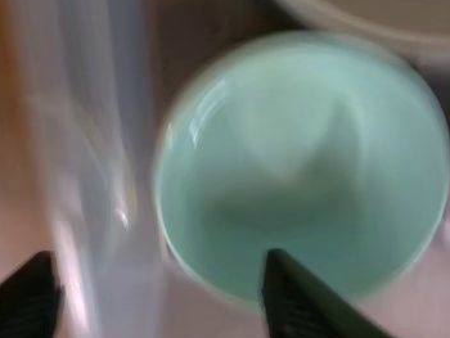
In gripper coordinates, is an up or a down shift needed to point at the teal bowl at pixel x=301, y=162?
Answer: Shift down.
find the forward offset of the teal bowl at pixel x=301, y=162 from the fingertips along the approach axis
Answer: 0.116 meters in the pointing direction.
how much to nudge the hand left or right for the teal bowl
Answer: Approximately 0.072 meters right.
